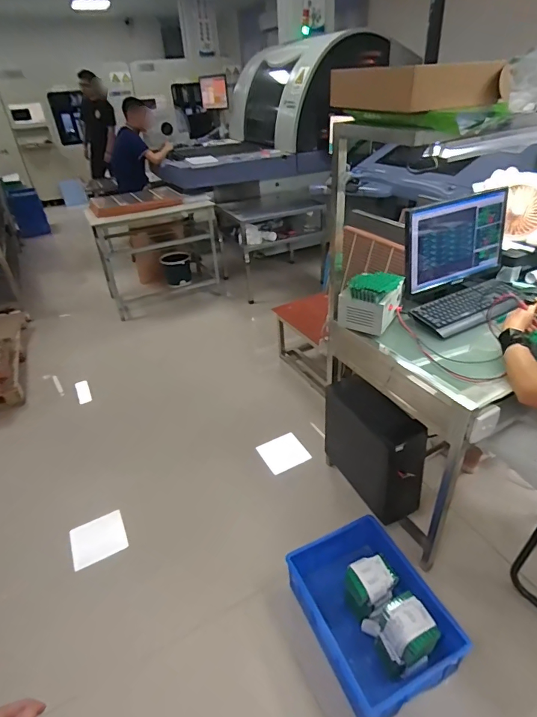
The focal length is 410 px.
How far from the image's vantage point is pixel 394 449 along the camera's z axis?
1266mm

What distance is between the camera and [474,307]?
1.334 meters

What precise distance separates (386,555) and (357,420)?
17.26 inches

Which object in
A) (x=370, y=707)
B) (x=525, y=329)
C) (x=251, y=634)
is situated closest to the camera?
(x=370, y=707)

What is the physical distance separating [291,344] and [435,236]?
128.7 cm

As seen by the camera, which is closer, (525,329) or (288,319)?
(525,329)

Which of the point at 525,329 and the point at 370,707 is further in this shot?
the point at 525,329

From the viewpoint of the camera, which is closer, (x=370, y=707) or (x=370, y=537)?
(x=370, y=707)

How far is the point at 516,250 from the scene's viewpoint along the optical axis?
4.934 feet

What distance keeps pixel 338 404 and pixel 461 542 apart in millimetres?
738

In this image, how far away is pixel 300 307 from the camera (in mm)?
2393

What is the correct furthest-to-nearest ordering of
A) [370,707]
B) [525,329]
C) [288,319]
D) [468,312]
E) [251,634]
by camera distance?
1. [288,319]
2. [251,634]
3. [468,312]
4. [525,329]
5. [370,707]

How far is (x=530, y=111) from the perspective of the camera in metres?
1.046

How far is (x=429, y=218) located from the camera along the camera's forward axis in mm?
1281

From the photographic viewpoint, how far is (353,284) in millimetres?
1271

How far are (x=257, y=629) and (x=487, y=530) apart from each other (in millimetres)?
921

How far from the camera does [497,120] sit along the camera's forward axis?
3.119 ft

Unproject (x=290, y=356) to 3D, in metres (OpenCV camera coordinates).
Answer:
(0.138, -0.012, 2.548)

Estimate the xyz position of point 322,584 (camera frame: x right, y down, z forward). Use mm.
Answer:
(179, 735, 1345)

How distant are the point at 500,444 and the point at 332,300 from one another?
0.697 meters

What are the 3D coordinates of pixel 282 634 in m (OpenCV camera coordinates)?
(0.052, 0.940, 1.409)

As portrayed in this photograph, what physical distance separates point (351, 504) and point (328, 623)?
0.669 m

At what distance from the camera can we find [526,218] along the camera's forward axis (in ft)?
4.885
